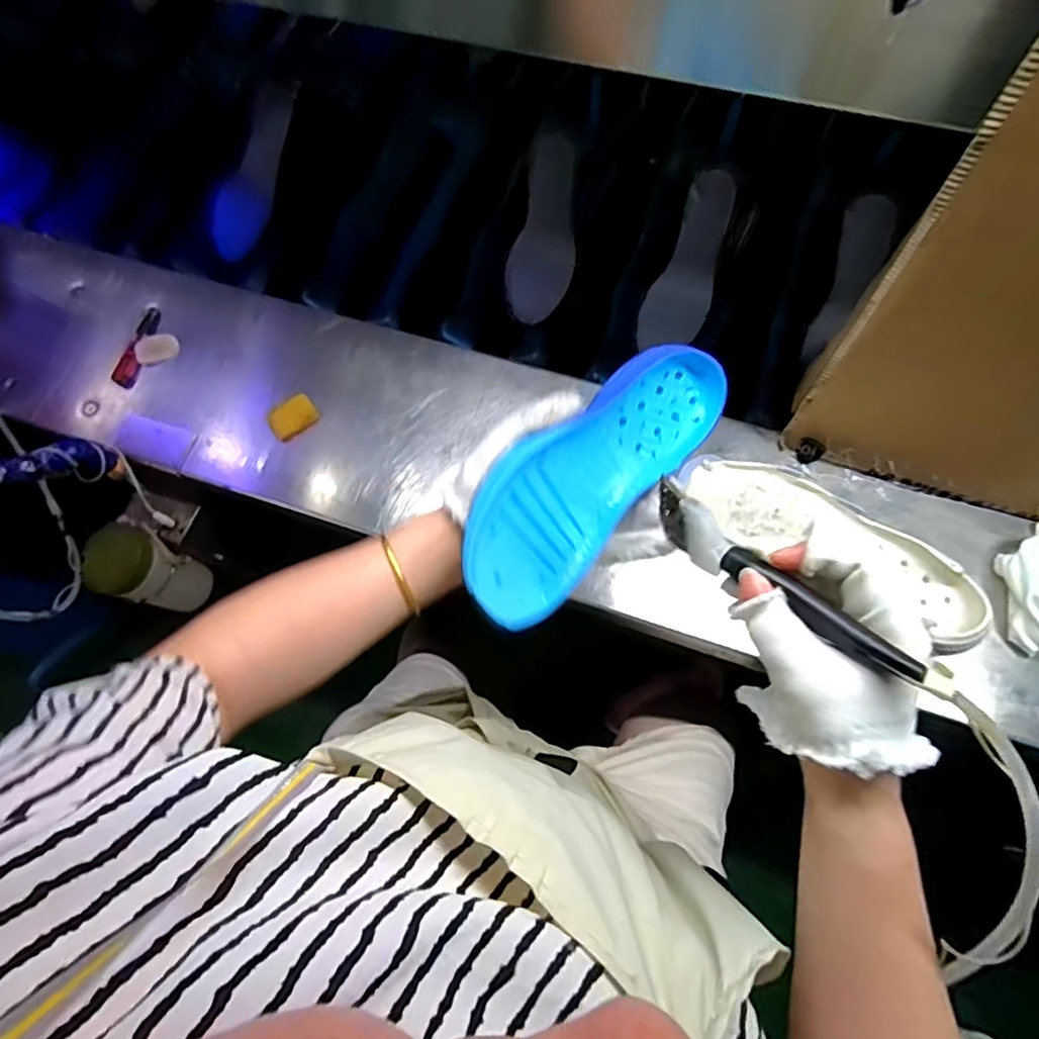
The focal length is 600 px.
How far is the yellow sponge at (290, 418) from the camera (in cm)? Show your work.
Edges: (271, 431), (313, 403)
Physical size across the line of sight ≈ 5.6 cm
Size in the image = √((313 - 271)² + (431 - 403)²) = 50 px
Depth = focal length · physical size / size in the image = 600 · 5.6 / 50 = 67.2 cm
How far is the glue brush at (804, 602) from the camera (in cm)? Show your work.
Edges: (659, 496), (917, 685)
Physical size across the line of sight ≈ 16.2 cm
Size in the image = √((917 - 659)² + (685 - 496)²) = 320 px
Depth = focal length · physical size / size in the image = 600 · 16.2 / 320 = 30.4 cm
